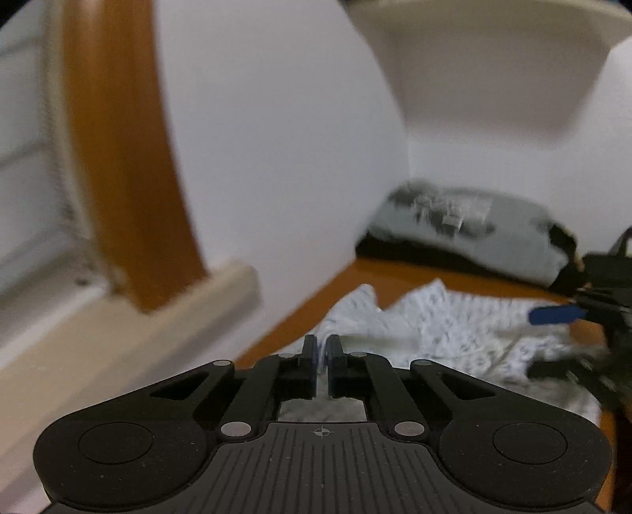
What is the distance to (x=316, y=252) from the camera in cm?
42.8

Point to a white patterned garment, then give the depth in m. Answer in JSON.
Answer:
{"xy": [454, 328], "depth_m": 0.313}

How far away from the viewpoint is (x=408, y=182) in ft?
2.270

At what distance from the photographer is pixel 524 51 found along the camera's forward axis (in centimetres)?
39.4

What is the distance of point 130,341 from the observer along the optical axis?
7.54 inches

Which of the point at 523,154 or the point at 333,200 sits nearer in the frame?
the point at 333,200

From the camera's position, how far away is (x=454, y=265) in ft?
1.442

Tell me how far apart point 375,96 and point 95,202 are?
0.516 metres

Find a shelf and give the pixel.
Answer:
[487, 13]

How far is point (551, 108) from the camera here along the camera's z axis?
428mm

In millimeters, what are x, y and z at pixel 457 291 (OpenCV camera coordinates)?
(192, 35, 395)

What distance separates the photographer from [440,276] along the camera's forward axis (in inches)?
17.15

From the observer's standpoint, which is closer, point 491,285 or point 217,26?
point 217,26

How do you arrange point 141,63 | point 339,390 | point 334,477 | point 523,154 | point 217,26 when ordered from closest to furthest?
point 334,477 → point 339,390 → point 141,63 → point 217,26 → point 523,154

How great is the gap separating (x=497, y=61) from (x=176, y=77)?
0.634m

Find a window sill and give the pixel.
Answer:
[138,340]

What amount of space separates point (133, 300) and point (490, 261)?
1.526ft

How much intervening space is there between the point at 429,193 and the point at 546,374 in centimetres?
50.9

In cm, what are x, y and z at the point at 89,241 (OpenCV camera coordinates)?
(-21.3, -2.4, 20.5)

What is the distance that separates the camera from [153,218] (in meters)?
0.211
